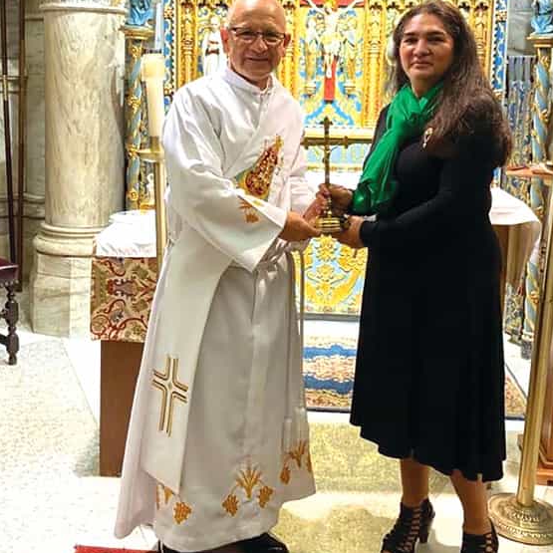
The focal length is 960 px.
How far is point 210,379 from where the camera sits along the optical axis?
2.76 meters

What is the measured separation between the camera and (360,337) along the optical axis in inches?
115

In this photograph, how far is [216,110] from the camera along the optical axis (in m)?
2.66

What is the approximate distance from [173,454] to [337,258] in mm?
3231

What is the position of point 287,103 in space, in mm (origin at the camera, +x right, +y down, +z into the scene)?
(32, -504, 2799)

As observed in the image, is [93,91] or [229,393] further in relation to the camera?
[93,91]

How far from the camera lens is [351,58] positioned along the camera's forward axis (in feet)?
18.9

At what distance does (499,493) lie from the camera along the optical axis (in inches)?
141

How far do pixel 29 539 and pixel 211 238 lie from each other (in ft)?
4.23

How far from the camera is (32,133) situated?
21.2 ft

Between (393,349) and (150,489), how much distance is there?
87 cm

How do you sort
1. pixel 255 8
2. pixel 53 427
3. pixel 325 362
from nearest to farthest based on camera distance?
1. pixel 255 8
2. pixel 53 427
3. pixel 325 362

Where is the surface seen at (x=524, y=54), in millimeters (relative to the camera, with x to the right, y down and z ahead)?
(1606, -1438, 6241)

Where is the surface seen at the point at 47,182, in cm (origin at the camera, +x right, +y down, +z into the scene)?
(-138, -56, 577)

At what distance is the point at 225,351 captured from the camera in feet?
9.07

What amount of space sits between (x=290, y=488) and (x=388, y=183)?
994 millimetres

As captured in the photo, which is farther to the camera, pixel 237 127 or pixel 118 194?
pixel 118 194

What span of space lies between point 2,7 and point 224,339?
14.6 feet

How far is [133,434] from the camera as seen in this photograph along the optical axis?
288 centimetres

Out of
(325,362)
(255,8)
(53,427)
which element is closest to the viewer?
(255,8)

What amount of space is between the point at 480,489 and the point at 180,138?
4.40 ft

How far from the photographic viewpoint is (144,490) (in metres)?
2.93

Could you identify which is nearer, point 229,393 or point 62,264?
point 229,393
